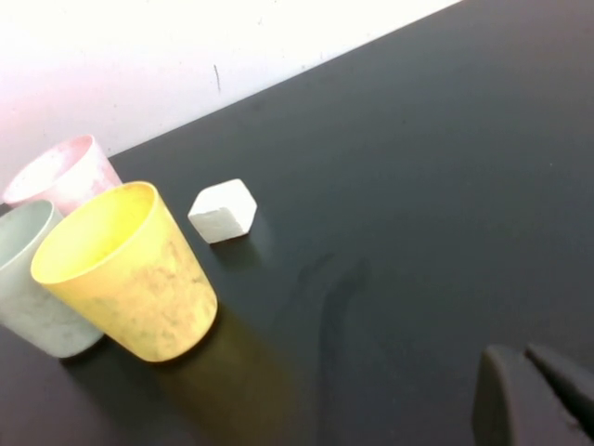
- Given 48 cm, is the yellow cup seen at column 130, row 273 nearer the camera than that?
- Yes.
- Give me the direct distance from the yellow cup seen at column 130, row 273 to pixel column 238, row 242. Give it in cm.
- About 9.8 cm.
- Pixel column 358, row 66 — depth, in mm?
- About 422 mm.
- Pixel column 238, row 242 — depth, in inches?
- About 12.8 in.
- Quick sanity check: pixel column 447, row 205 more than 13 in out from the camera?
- No.
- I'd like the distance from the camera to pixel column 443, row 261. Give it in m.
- About 0.249 m.
